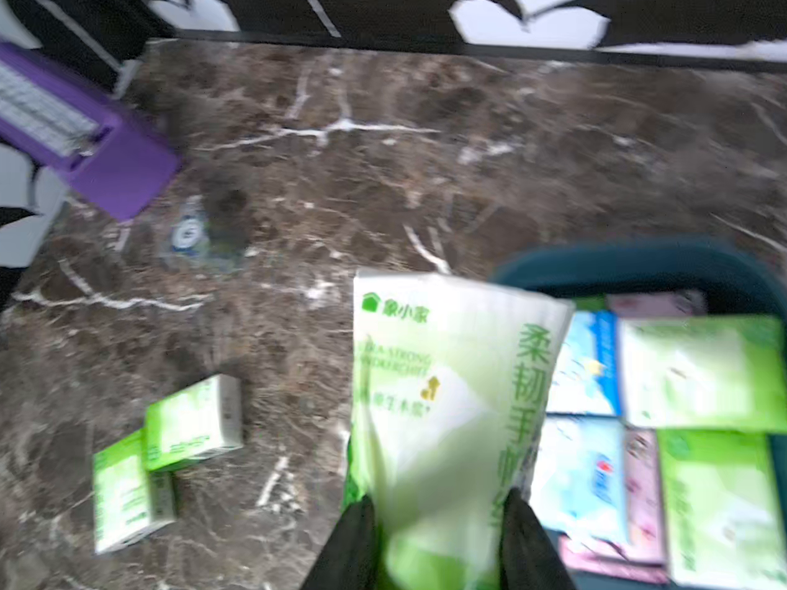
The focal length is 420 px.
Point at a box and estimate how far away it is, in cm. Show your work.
Location: (195, 420)
Edges: (145, 440), (240, 406)
Span in the image = √((240 − 145)² + (440 − 406)²) = 101 px
Real span ≈ 7.7 cm
Depth = focal length × real span / span in the image = 420 × 7.7 / 101 = 32.0 cm
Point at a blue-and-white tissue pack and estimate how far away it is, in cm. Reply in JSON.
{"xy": [584, 389], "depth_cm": 22.3}
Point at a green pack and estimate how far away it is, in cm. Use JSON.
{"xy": [704, 366], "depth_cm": 20.7}
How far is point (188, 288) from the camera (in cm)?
40.8
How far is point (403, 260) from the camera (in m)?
0.348
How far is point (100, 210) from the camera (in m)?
0.486
